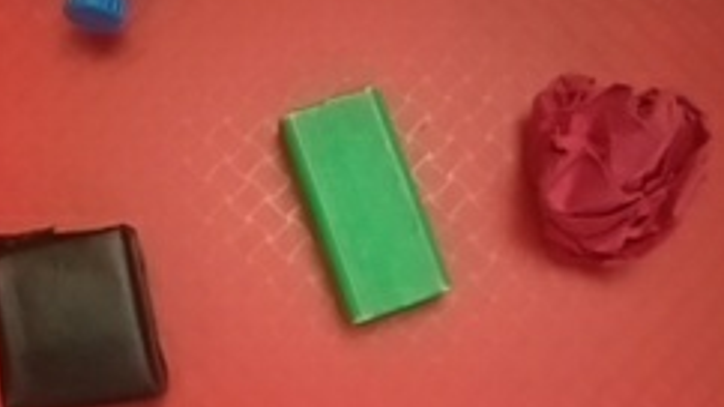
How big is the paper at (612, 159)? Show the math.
True size: about 5.1 cm
Edges: (595, 264), (625, 84)
Size in the image = sqrt((625 - 595)^2 + (264 - 84)^2) = 182 px
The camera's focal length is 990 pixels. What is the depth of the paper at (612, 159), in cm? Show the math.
Depth = focal length * true size / size in the image = 990 * 5.1 / 182 = 27.7 cm
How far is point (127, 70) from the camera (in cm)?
29.5
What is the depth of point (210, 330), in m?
0.289
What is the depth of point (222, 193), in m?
0.292
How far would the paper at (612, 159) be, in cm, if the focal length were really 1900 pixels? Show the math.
Depth = focal length * true size / size in the image = 1900 * 5.1 / 182 = 53.2 cm
